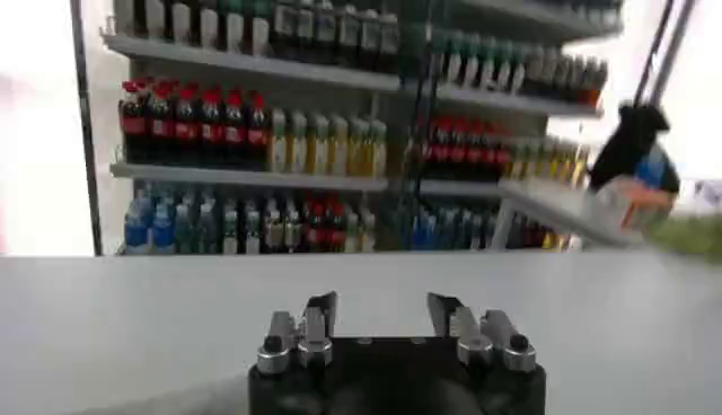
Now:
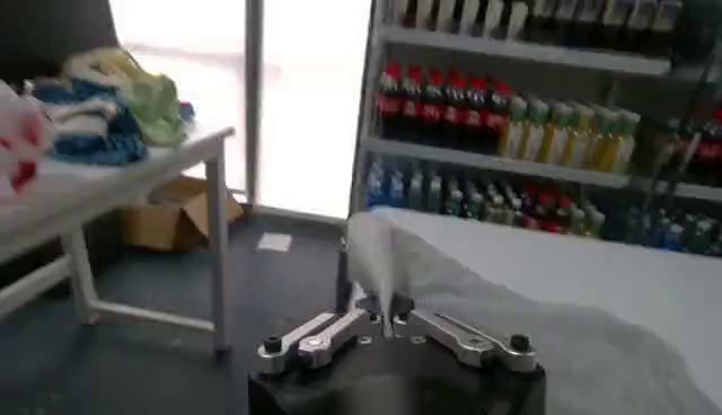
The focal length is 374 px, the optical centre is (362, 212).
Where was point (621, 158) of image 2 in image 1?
[377, 163]
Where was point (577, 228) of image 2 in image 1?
[354, 231]
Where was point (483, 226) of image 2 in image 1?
[146, 260]
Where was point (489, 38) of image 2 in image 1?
[235, 53]
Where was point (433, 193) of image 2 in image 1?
[204, 217]
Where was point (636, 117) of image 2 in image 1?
[383, 127]
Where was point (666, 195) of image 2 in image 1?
[415, 192]
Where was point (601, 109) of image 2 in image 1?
[356, 121]
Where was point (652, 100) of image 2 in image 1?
[394, 112]
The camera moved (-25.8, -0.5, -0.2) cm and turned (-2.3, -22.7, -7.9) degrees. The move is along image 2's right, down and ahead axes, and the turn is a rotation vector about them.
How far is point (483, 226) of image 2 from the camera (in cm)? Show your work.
Same point in image 1: (146, 260)
Lens distortion: small
Without the rotation = (146, 260) rotated by (2.3, 22.7, 7.9) degrees = (311, 223)
Disparity in x = 311 − 483 = -172 px
Pixels from centre = 311 − 362 = -51 px
Depth = (focal length × move right − pixels from centre × move ahead) / disparity = (374 × (-25.8) − (-51) × (-0.2)) / (-172) = (-9649.2 − 10.2) / (-172) = -9659.4 / (-172) = 56.2 cm
